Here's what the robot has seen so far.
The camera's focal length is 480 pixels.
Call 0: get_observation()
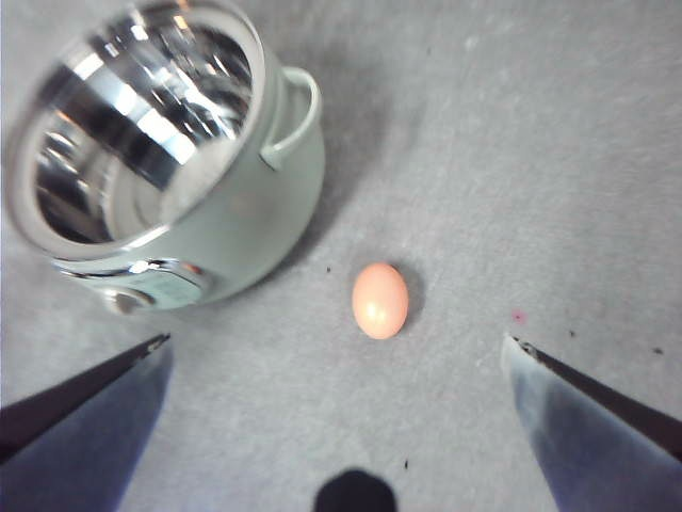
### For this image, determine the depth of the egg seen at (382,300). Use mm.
About 352 millimetres from the camera.

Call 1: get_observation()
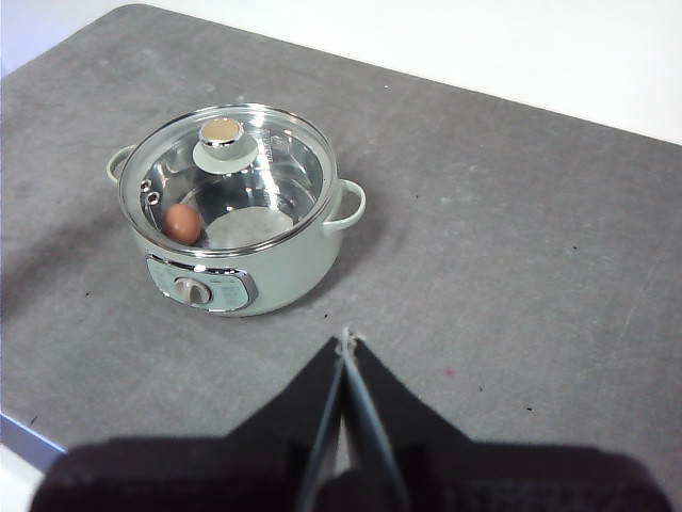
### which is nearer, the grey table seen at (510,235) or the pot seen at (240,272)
That would be the pot.

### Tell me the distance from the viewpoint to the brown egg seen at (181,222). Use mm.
561 millimetres from the camera.

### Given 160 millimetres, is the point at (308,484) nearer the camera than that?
Yep.

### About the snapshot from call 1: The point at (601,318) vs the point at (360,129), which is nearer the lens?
The closer one is the point at (601,318).

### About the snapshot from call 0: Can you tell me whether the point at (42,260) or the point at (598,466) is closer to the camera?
The point at (598,466) is the nearer one.

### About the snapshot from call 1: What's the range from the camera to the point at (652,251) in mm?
It's 633 millimetres away.

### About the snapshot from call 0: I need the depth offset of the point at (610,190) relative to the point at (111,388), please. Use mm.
Something like 267 millimetres.

